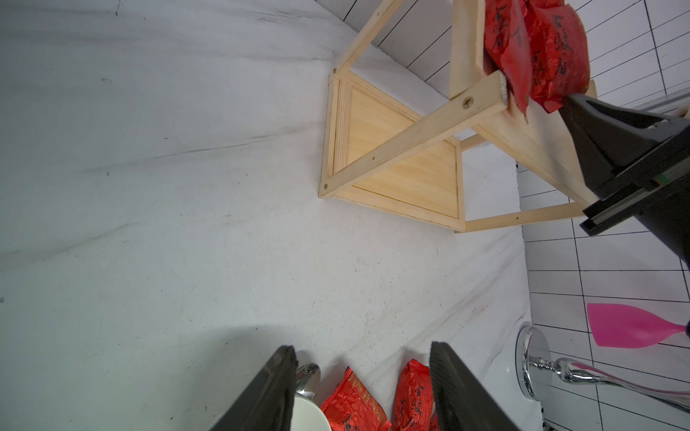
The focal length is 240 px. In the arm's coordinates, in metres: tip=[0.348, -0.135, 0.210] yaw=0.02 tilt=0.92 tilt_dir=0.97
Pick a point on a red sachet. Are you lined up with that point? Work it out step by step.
Red sachet: pixel (350, 409)
Going straight down, the gripper lands at: (241, 307)
Error right in the picture ~ 0.121 m
Error up in the picture ~ -0.108 m
Picture right, in the arm's axes = (cos(yaw), sin(yaw)) = (cos(0.02), sin(0.02)) = (1.000, 0.020)
Picture up, in the arm's axes = (-sin(yaw), cos(yaw)) = (-0.020, 1.000)
Move = error right * picture right + error up * picture up = 0.121 * (1.000, 0.020) + (-0.108) * (-0.020, 1.000) = (0.123, -0.106) m
Target = tip + move = (0.348, -0.135) + (0.123, -0.106) = (0.471, -0.241) m
Length of the move = sqrt(0.123**2 + (-0.106)**2) = 0.162 m
Lined up (within 0.02 m)? 0.162 >= 0.02, so no
